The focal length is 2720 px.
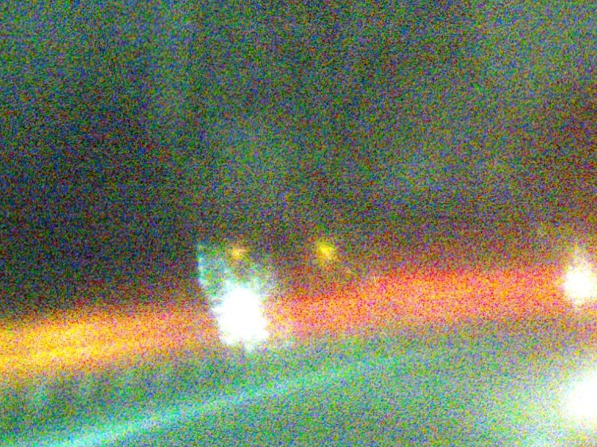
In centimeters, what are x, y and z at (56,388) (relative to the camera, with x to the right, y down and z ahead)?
(-236, 160, 2660)

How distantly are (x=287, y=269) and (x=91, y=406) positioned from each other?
9661 mm

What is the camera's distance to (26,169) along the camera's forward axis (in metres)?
43.8

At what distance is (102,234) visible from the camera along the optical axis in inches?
1716

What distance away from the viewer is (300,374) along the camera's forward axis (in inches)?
1299

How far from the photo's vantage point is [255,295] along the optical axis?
118ft

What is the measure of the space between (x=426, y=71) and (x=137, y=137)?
856 inches

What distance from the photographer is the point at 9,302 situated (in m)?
41.4

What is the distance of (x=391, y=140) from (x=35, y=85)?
68.6 ft

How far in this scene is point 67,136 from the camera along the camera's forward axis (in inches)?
1716

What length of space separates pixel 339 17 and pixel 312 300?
88.0 ft

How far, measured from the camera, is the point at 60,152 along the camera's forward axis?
43.4 metres

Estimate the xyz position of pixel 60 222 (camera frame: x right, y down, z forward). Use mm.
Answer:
(-3773, -8, 43380)

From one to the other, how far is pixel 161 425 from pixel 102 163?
18300mm

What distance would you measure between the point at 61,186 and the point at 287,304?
845 centimetres

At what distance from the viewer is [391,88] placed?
63681 millimetres

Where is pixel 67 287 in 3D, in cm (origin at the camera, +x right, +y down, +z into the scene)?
(-368, 101, 4359)

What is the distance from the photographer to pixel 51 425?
81.7ft
